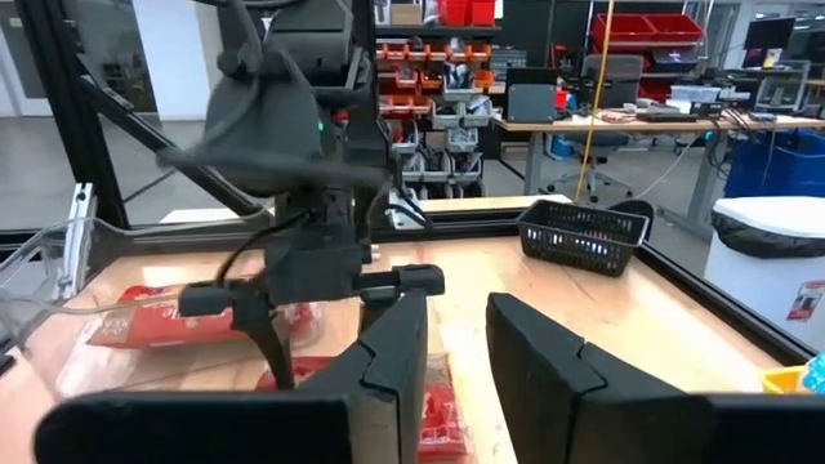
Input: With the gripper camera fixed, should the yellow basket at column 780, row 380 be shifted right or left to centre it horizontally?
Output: Left.
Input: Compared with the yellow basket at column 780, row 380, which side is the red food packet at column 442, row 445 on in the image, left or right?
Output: Left.
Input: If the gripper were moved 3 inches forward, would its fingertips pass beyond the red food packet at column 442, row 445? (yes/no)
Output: No.
